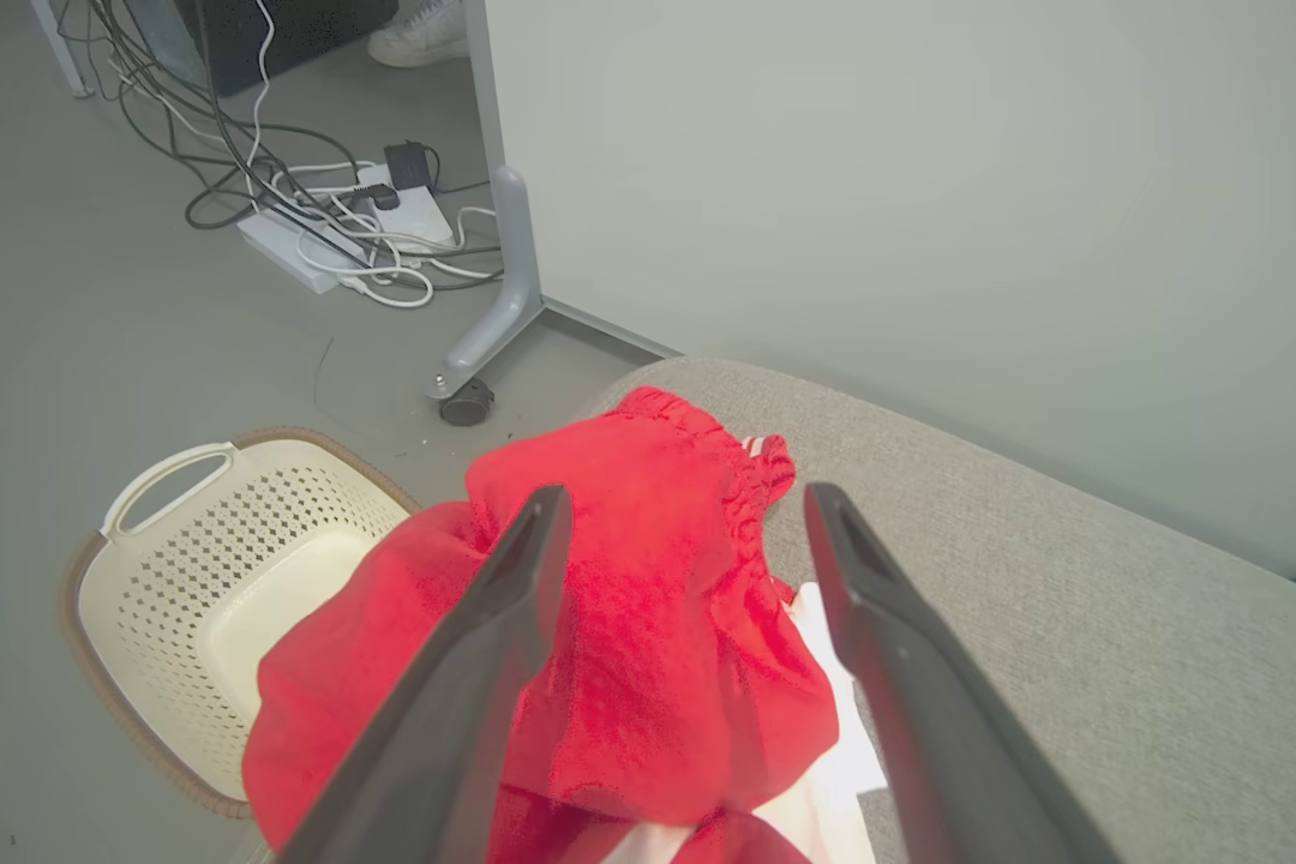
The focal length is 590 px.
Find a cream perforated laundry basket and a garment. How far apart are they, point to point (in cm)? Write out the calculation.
Cream perforated laundry basket: at (150, 564), depth ≈ 49.5 cm
Garment: at (655, 624), depth ≈ 14.5 cm
Difference across the image ≈ 47.3 cm
Depth difference = 49.5 - 14.5 = 35.0 cm
Total distance = sqrt(difference across the image^2 + depth difference^2) = sqrt(47.3^2 + 35.0^2) = 58.8 cm
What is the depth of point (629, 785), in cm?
14.2
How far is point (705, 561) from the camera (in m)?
0.160
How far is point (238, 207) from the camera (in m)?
0.931
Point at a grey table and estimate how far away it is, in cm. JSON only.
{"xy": [1134, 672], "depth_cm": 24.9}
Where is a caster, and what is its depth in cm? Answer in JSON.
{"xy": [468, 397], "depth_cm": 74.7}
